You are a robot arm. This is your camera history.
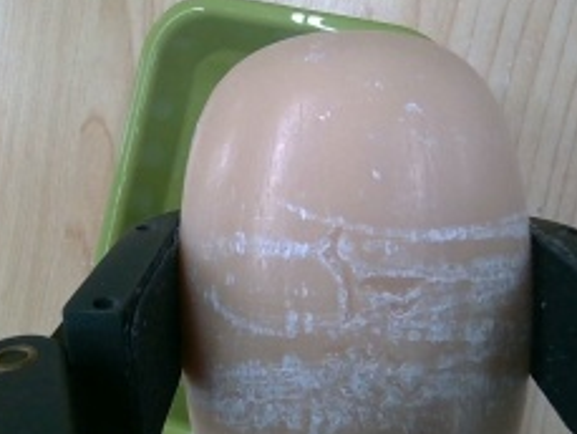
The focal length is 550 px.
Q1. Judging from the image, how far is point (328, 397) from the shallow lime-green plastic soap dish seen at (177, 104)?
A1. 12.2cm

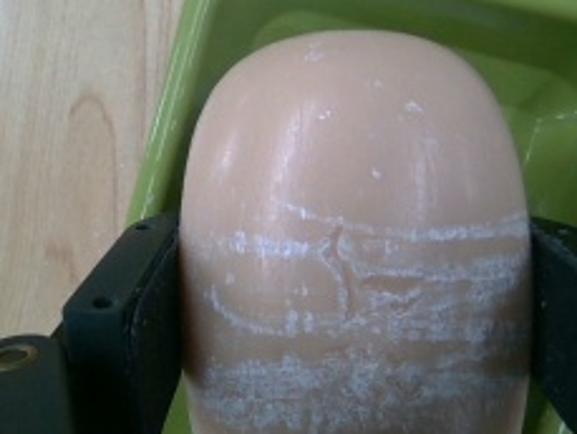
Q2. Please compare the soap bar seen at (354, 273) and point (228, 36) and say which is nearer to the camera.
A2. the soap bar seen at (354, 273)

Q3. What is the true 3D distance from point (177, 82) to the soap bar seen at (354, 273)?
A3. 5.7cm

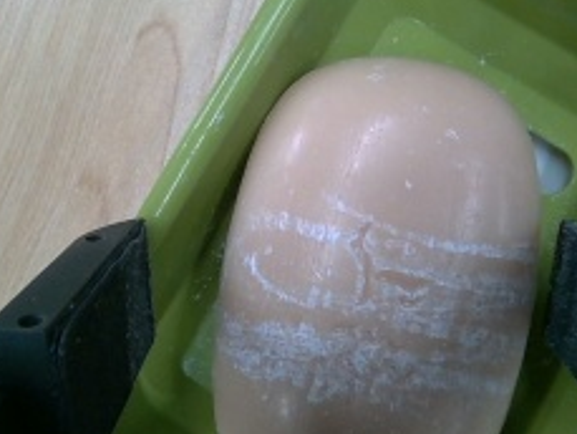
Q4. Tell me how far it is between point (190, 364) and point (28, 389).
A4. 6.0cm

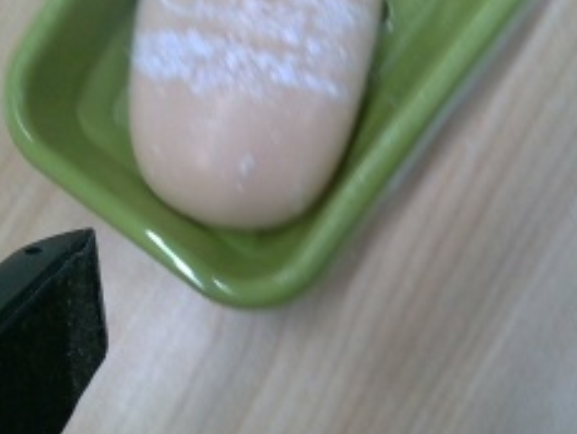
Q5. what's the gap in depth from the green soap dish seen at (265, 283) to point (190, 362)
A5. 4.7cm

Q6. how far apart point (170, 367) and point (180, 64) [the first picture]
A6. 10.8cm

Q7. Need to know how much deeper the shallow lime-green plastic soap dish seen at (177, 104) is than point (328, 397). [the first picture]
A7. 10.1cm

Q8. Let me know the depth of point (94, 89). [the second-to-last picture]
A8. 13.8cm

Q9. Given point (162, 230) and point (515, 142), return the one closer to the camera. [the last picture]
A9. point (162, 230)

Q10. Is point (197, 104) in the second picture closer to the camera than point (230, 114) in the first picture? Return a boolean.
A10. false

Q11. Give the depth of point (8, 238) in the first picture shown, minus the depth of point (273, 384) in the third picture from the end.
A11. 13.7cm

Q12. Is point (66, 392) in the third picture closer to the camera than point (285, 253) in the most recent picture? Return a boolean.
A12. true

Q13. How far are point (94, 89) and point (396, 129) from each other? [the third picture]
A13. 8.6cm

